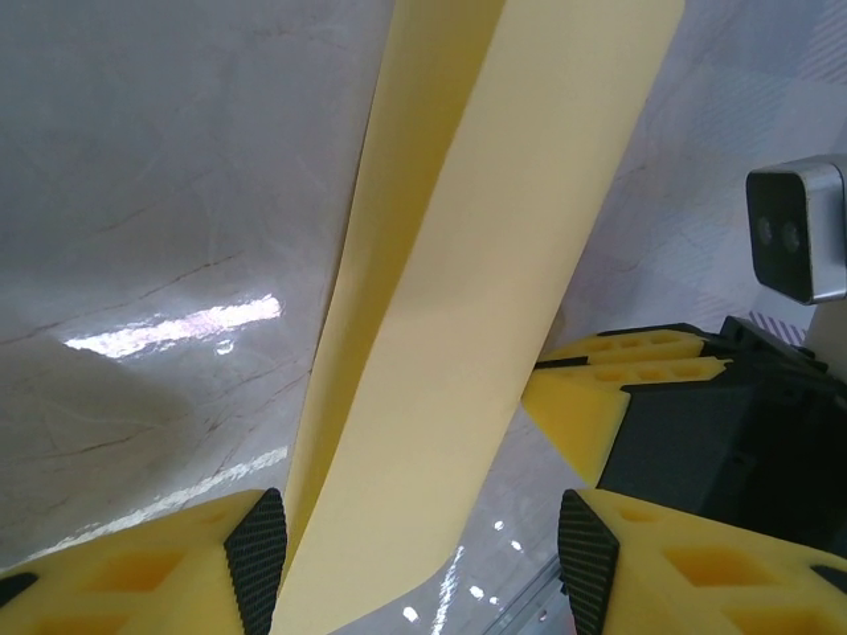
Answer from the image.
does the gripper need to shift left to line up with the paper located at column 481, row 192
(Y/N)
N.

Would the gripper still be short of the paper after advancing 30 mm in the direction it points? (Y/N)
Y.

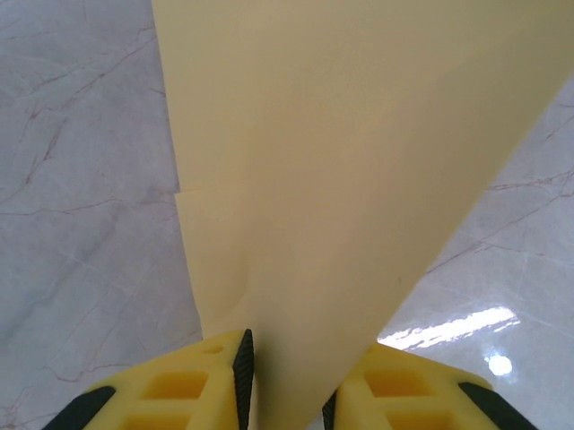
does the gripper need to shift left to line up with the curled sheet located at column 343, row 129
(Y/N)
N.

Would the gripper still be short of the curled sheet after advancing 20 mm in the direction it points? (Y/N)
Y.

